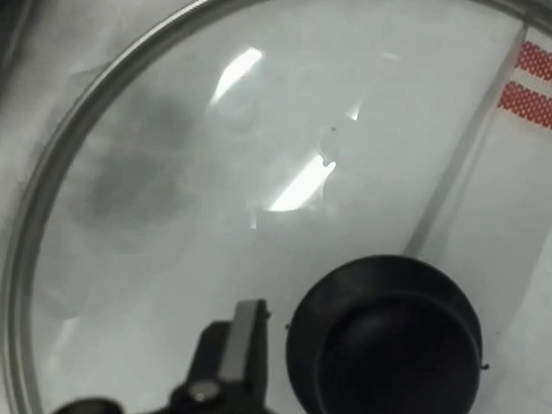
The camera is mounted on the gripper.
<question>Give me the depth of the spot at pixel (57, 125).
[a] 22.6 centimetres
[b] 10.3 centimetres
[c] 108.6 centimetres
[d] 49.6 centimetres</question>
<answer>a</answer>
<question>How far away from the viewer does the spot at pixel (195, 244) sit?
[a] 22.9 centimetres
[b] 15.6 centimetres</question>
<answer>a</answer>
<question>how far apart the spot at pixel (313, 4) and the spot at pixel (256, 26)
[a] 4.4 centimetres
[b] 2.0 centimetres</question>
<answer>b</answer>
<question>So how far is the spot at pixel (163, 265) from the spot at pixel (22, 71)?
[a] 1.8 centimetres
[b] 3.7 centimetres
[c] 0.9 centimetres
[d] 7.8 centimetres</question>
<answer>d</answer>
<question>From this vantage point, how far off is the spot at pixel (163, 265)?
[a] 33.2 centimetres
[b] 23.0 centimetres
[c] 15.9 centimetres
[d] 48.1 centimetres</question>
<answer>b</answer>
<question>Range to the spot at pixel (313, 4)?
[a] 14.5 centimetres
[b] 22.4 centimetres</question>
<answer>b</answer>
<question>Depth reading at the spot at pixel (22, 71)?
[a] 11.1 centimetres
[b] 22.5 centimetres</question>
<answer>b</answer>
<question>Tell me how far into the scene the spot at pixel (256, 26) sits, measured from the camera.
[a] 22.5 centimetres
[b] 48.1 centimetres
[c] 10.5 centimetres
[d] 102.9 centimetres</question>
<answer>a</answer>
